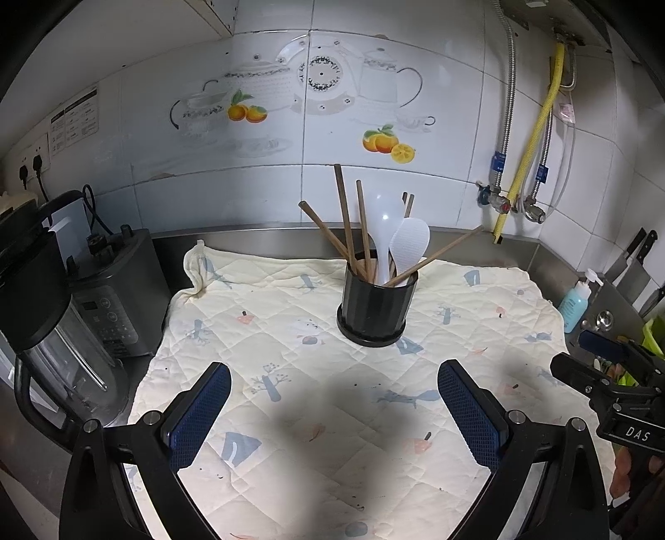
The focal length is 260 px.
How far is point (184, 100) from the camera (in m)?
0.279
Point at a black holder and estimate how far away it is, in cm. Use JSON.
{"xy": [370, 312], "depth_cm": 34.4}
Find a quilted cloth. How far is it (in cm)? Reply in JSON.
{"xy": [333, 437], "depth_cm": 26.1}
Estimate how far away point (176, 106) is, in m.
0.282
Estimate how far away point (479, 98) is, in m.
0.330
